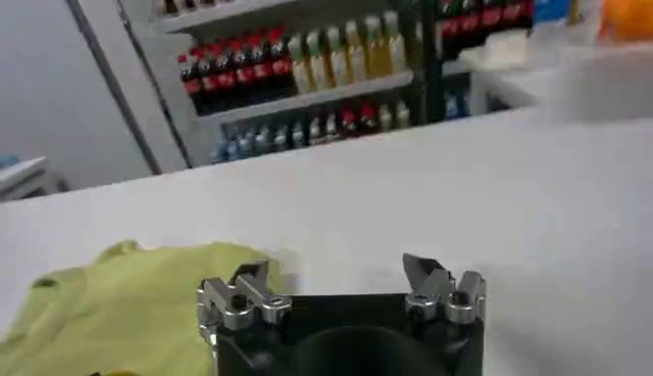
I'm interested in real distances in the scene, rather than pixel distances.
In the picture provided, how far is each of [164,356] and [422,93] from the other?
112.4 cm

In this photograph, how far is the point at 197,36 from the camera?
4.909ft

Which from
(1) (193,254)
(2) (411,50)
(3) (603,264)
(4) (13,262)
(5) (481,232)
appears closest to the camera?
(3) (603,264)

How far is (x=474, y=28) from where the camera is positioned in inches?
46.01

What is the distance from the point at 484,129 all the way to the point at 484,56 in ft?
1.787

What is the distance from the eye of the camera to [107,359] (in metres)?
0.285

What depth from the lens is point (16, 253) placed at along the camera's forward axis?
1.701 feet

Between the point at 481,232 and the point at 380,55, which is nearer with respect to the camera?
the point at 481,232

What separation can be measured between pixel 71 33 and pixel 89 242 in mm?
1901

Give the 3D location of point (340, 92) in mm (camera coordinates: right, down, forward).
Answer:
(36, -377, 1253)

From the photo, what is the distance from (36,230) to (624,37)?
1291 mm

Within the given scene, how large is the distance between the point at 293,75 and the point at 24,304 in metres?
1.102

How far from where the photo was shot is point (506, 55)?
0.891 metres

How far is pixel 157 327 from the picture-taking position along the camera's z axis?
30.3 centimetres

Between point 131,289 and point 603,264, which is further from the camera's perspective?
point 131,289

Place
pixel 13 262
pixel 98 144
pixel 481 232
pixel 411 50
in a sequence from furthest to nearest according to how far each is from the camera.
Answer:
pixel 98 144 > pixel 411 50 > pixel 13 262 > pixel 481 232

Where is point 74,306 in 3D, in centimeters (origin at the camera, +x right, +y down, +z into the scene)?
(-26.5, 11.5, 34.6)

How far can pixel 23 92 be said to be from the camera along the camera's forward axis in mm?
1968

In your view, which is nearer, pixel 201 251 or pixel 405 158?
pixel 201 251

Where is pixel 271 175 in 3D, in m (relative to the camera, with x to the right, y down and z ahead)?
(-0.097, -0.032, 0.560)

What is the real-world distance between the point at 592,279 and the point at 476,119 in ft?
1.219

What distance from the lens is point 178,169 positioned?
83.78 inches

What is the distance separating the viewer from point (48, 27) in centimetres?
178.7
